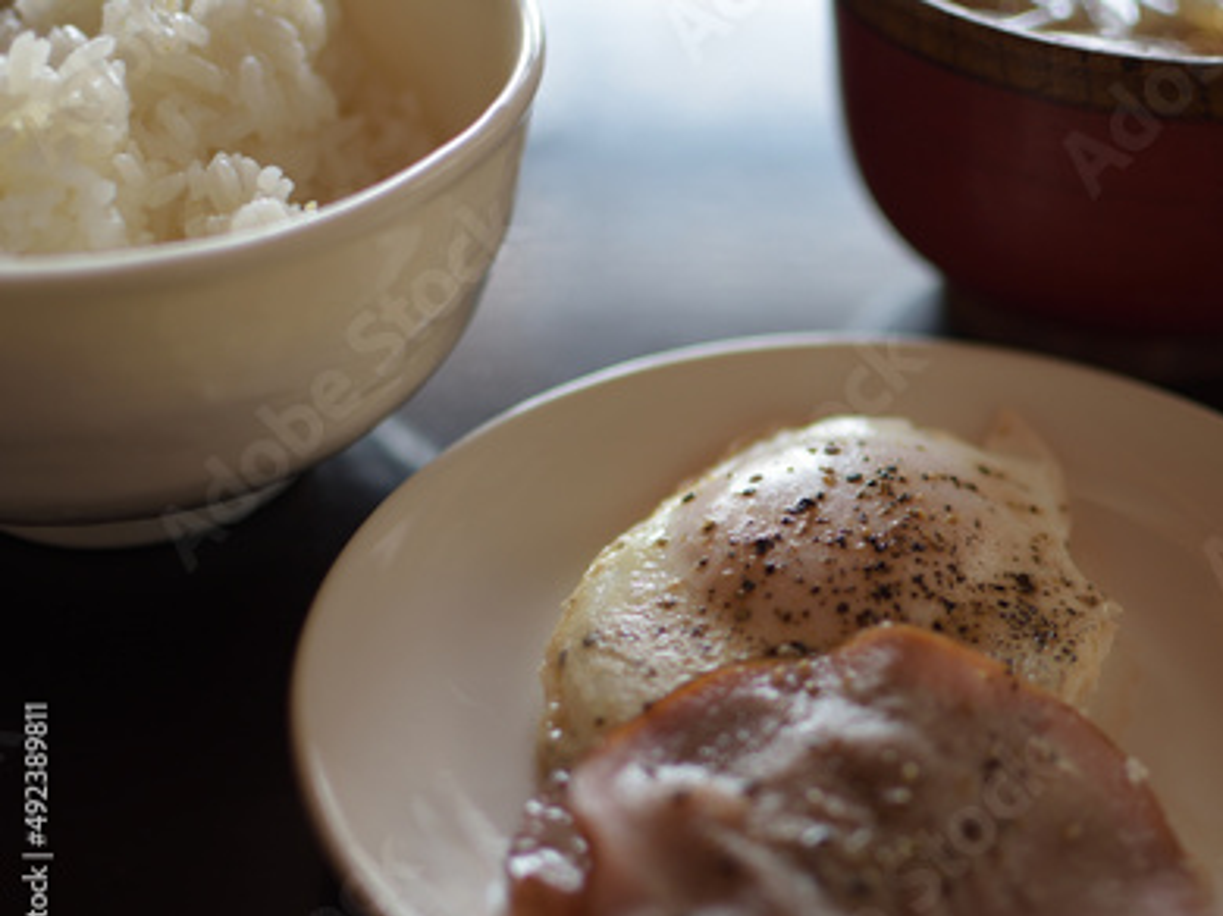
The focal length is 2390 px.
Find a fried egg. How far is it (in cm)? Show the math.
Location: (829, 572)
Opposite edges: (559, 622), (1067, 522)
Size in pixels = sqrt((1067 - 559)^2 + (622 - 522)^2) = 518 px
True size ≈ 7.8 cm
Depth = focal length * true size / size in pixels = 2390 * 7.8 / 518 = 36.0 cm
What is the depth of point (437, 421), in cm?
42.8
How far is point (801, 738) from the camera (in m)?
0.324
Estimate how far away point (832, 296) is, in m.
0.471
